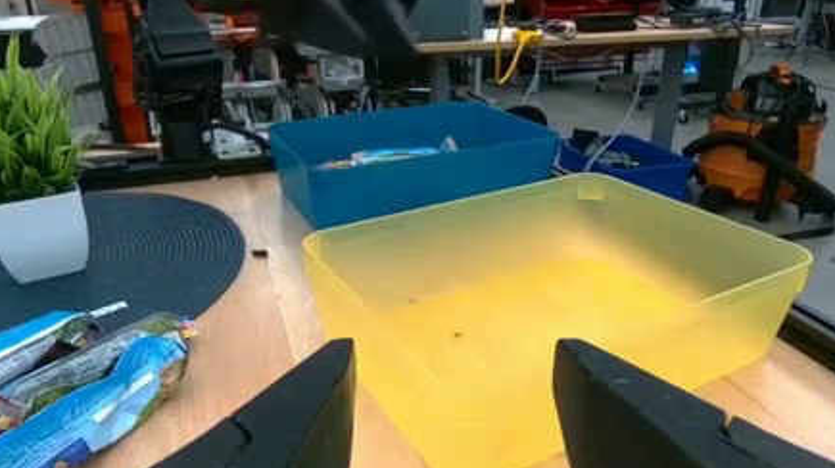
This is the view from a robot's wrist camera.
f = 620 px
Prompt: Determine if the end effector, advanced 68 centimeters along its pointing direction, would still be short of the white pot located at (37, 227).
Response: No

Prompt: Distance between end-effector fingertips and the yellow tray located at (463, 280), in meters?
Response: 0.352 meters

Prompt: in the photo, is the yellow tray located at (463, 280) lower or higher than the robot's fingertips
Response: Higher

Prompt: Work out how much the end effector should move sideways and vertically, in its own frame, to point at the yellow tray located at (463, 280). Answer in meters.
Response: Right: 0.038 meters, down: 0.122 meters

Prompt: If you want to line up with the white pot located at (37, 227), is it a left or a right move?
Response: Left

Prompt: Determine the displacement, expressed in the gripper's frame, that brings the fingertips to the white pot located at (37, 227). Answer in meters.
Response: Left: 0.274 meters, down: 0.082 meters, forward: 0.332 meters

